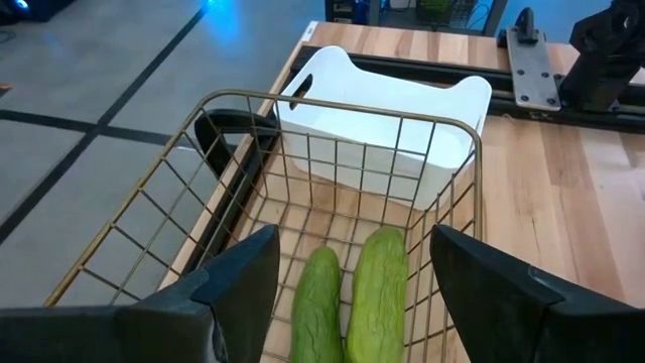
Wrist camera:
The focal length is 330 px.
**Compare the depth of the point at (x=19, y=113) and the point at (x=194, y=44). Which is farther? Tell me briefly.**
The point at (x=194, y=44), by depth.

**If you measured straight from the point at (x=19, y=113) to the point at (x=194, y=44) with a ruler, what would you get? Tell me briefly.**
I get 3.5 feet.

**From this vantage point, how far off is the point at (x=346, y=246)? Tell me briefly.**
About 1.0 feet from the camera.

